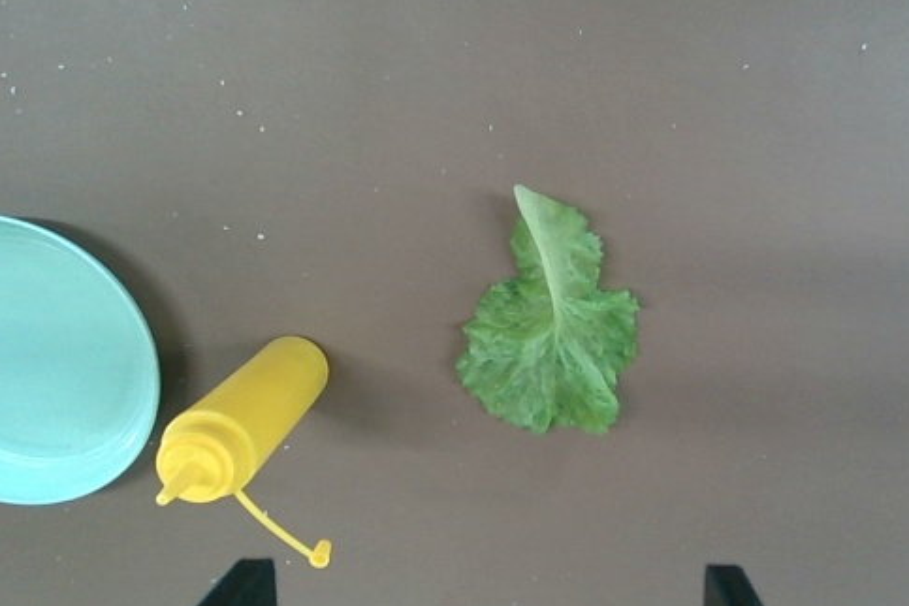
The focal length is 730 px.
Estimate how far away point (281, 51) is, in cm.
43.8
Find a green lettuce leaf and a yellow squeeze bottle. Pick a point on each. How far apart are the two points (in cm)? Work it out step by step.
Green lettuce leaf: at (550, 335), depth ≈ 46.7 cm
Yellow squeeze bottle: at (215, 445), depth ≈ 34.8 cm
Difference across the image ≈ 16.9 cm
Depth difference = 46.7 − 34.8 = 11.9 cm
Total distance = √(difference across the image² + depth difference²) = √(16.9² + 11.9²) = 20.7 cm
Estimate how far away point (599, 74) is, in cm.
44.4
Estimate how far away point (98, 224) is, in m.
0.47
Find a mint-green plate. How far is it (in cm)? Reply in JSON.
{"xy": [47, 367], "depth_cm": 48.6}
